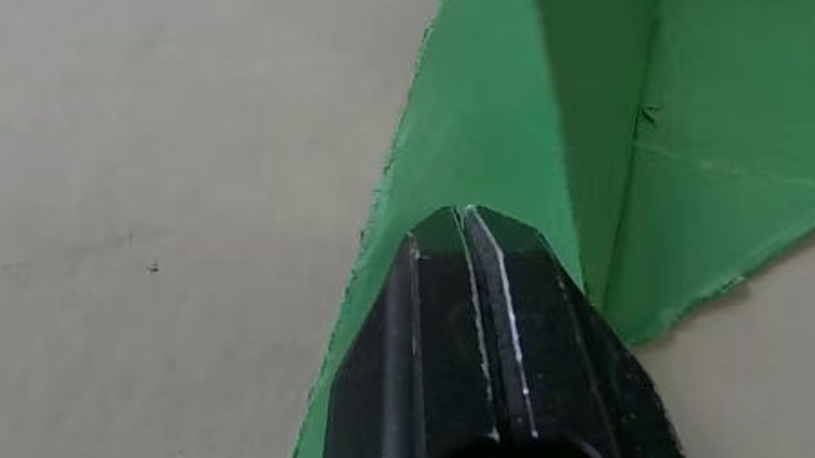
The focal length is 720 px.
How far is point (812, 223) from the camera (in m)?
0.108
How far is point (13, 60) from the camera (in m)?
0.123
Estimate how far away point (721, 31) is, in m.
0.128
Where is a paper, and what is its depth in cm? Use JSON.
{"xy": [643, 73], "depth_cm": 12.0}
